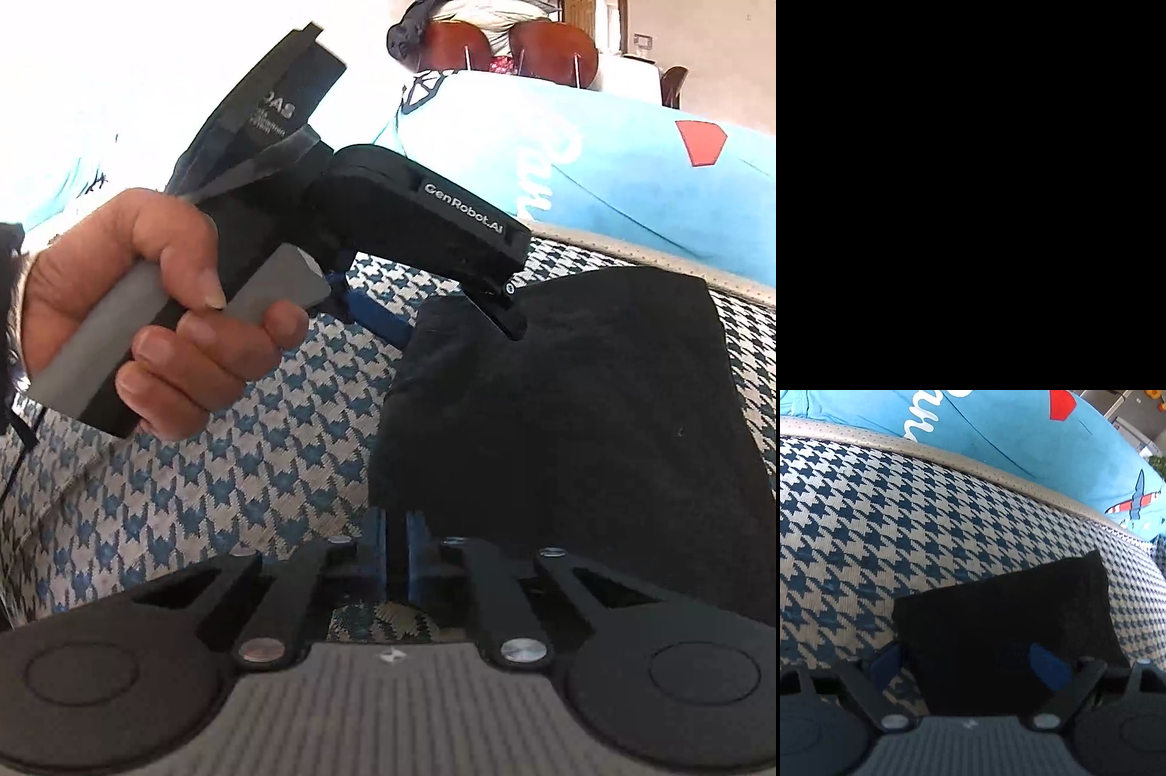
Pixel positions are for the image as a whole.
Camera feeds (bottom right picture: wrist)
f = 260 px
Query: Identify whichever of the blue printed cover at [965, 410] and the houndstooth cushion at [809, 521] lies farther from the camera. Answer in a sentence.
Result: Between the blue printed cover at [965, 410] and the houndstooth cushion at [809, 521], the more distant from the lens is the blue printed cover.
Query: From this vantage point, how far off is pixel [1088, 425]? Answer in a sentence.
Result: Pixel [1088, 425] sits 0.331 metres from the camera.
Query: How far is pixel [1095, 519] from me, looking through this camera? Answer in a sentence.
Result: The distance between the camera and pixel [1095, 519] comes out to 0.432 metres.
Query: Straight-line distance, the houndstooth cushion at [809, 521] to the blue printed cover at [965, 410]? Answer in a sentence.
Result: The blue printed cover at [965, 410] lies at a distance from the houndstooth cushion at [809, 521] of about 0.231 metres.
Query: At what distance from the camera does pixel [841, 415] appear? Answer in a sentence.
Result: The z-distance from the camera to pixel [841, 415] is 0.221 metres.
Query: Could you tell me how far apart pixel [972, 665] and pixel [1095, 519] really are? Answer in a sentence.
Result: As the crow flies, pixel [972, 665] to pixel [1095, 519] is 0.406 metres.
Query: I'd like to know how much farther pixel [1016, 539] is than pixel [902, 542] from where the camera is. Answer in a sentence.
Result: The difference in camera distance, pixel [1016, 539] minus pixel [902, 542], is 0.076 metres.
Query: What's the front-to-back distance from pixel [972, 665] to pixel [808, 503], relative to the camera? Answer in a sentence.
Result: The difference in camera distance, pixel [808, 503] minus pixel [972, 665], is 0.025 metres.
